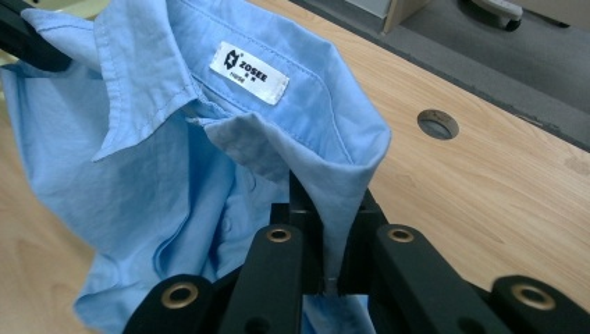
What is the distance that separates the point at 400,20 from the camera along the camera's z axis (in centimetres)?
158.2

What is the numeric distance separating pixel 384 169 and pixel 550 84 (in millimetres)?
1558

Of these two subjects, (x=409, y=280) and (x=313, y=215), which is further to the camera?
(x=313, y=215)

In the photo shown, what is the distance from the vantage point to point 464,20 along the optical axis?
5.451ft

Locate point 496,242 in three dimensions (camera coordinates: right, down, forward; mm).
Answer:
(186, 70, 277)

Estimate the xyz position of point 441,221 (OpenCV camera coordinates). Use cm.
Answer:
(14.0, 5.3, 28.6)

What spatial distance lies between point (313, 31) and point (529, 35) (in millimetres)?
1750

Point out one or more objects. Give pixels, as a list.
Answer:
- white label (248, 73)

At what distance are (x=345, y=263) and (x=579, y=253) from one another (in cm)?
31.8

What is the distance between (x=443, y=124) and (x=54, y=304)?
41.4 centimetres

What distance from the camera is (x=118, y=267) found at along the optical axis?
221mm

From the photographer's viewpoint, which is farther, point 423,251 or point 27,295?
point 27,295

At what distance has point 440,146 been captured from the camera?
13.39 inches

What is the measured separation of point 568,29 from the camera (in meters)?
1.654

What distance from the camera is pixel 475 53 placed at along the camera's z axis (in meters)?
1.484

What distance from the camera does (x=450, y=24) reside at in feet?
5.347

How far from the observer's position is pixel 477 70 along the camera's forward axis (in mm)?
1408
